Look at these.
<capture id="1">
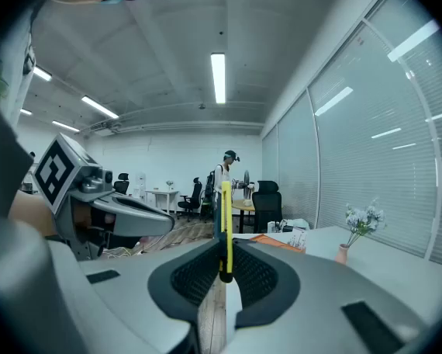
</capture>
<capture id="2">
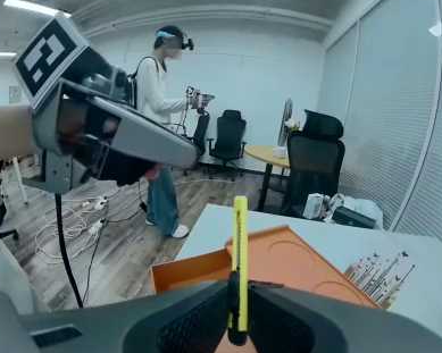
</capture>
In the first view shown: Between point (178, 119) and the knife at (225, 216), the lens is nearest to the knife at (225, 216).
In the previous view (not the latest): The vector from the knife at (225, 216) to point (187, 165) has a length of 3.69 m.
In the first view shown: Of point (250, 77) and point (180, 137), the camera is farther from point (180, 137).
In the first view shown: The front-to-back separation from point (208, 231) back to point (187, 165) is 1.17 m.
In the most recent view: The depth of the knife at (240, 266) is 0.11 m.
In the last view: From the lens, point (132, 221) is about 1.62 m away.
